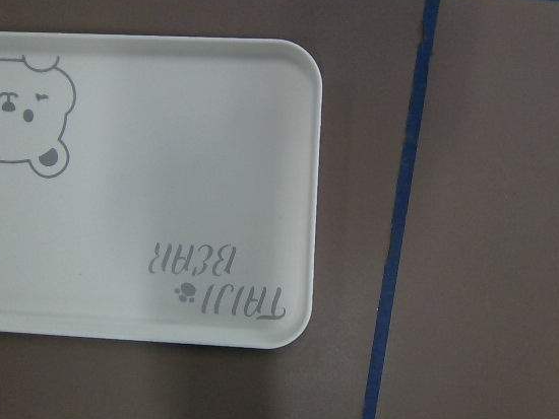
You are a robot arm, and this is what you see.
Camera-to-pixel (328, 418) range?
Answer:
0.362 m
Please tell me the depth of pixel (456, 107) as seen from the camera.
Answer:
0.333 m
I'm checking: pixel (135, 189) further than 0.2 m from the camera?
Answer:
Yes
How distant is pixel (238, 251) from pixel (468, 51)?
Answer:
0.221 m
